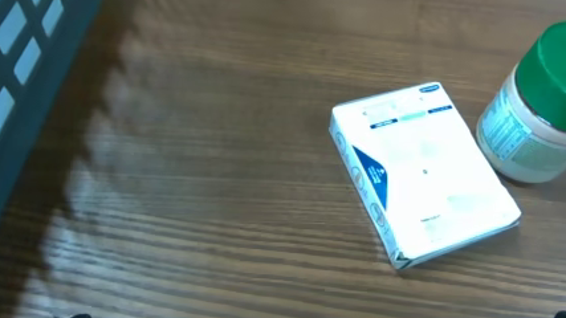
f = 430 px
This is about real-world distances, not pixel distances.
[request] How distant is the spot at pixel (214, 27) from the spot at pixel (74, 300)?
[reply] about 21.6 centimetres
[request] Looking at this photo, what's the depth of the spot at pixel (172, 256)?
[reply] about 25.0 centimetres
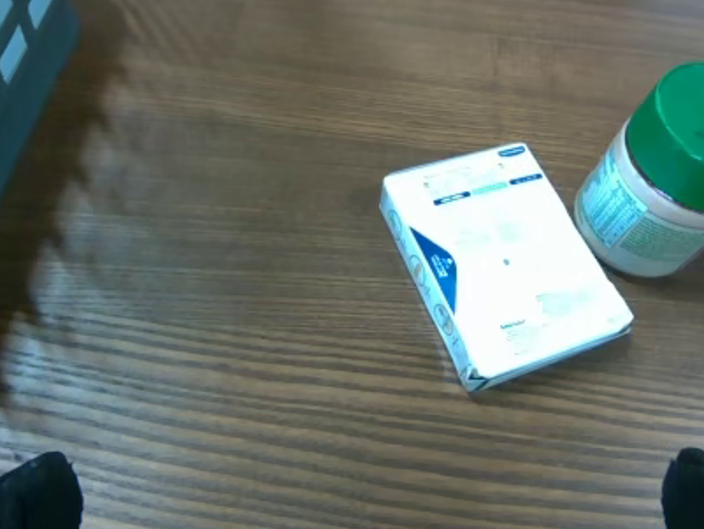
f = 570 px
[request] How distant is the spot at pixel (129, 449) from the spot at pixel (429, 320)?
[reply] about 14.0 centimetres
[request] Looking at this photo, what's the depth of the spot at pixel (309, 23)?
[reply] about 36.4 centimetres
